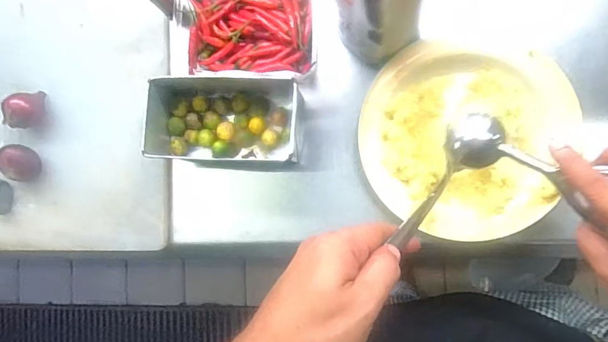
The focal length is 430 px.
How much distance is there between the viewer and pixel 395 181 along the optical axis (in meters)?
0.444

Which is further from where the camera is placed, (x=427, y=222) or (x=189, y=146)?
(x=189, y=146)

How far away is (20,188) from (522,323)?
59.6cm

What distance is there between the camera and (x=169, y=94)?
487 mm

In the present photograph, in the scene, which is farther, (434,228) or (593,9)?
(593,9)

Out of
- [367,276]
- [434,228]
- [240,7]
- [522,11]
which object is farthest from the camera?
[522,11]

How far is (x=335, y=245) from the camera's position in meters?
0.274

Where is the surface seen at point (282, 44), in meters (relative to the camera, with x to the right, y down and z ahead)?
(-0.024, -0.139, 0.476)

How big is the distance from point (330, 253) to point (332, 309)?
0.109 ft

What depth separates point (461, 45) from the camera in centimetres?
64.2

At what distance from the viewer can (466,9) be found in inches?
24.63

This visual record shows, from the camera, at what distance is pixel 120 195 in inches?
20.27

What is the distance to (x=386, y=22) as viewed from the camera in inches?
14.60

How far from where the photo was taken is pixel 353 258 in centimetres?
27.4

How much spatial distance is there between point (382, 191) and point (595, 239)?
0.185 m

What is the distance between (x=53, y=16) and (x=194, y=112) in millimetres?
243

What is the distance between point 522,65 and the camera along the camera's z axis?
1.411 ft

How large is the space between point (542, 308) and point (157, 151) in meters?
0.511

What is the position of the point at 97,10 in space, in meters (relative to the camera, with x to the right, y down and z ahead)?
(-0.254, -0.198, 0.533)

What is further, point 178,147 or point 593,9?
point 593,9

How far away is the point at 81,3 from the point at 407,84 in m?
0.416

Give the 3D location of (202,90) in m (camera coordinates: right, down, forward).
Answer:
(-0.119, -0.095, 0.507)

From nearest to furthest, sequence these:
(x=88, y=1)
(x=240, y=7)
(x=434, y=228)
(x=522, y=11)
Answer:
(x=434, y=228) → (x=240, y=7) → (x=88, y=1) → (x=522, y=11)
